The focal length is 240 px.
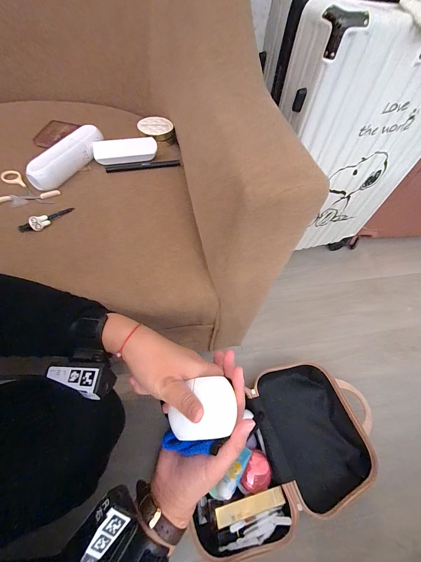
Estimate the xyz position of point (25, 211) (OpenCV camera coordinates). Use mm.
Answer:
(-312, -118, 398)

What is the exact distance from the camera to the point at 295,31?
17.55 inches

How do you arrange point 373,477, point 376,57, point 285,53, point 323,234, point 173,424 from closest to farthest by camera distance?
point 173,424 < point 376,57 < point 285,53 < point 373,477 < point 323,234

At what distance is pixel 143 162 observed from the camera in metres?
0.462

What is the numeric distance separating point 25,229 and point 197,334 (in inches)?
13.31

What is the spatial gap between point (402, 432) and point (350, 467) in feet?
0.716

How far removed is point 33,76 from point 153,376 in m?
0.757

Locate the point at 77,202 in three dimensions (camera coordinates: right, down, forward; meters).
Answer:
(-0.230, -0.136, 0.410)

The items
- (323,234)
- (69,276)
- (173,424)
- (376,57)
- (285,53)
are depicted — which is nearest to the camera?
(173,424)

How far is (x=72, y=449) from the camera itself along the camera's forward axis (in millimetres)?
338

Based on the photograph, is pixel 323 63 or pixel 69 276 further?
pixel 323 63

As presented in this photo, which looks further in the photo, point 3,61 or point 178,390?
point 3,61

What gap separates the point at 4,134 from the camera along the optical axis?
489mm

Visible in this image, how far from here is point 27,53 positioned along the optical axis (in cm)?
51.7

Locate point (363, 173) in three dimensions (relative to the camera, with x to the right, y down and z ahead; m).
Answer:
(0.397, -0.278, 0.613)

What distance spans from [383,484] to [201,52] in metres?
1.060

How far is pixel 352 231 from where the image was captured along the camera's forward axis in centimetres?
85.9

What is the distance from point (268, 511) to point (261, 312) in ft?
1.606

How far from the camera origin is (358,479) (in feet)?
1.771

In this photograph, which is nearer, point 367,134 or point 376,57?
point 376,57

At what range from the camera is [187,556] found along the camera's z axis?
49.9 cm

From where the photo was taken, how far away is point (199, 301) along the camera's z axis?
0.364 m

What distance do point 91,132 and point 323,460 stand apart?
884mm
